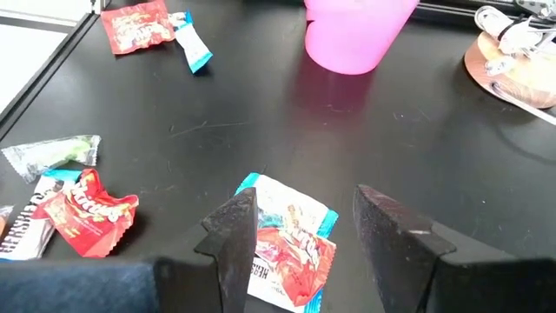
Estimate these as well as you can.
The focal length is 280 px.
In a frame centered on the red candy packet at (91, 216) with image x pointing right, is the x coordinate of the red sweet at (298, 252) negative or positive? positive
Which of the two gets the smaller horizontal pixel coordinate, the red sweet or the red candy packet at (91, 216)? the red candy packet
